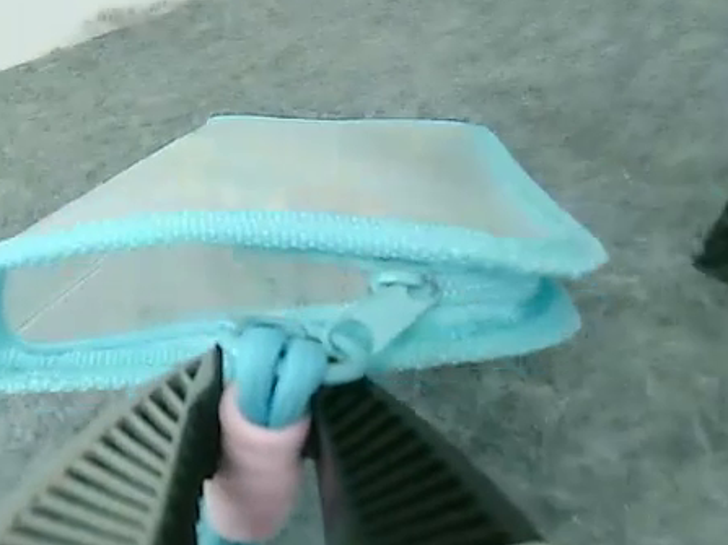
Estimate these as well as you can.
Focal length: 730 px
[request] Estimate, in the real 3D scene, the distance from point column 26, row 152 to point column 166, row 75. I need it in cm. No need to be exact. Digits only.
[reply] 9
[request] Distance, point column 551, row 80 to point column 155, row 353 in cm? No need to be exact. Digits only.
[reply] 27
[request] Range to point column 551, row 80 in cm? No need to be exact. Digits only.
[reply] 36
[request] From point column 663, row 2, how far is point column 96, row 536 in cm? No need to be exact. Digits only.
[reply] 39
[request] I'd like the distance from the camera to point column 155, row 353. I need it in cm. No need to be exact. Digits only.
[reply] 15
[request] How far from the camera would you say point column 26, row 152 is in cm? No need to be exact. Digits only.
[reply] 38
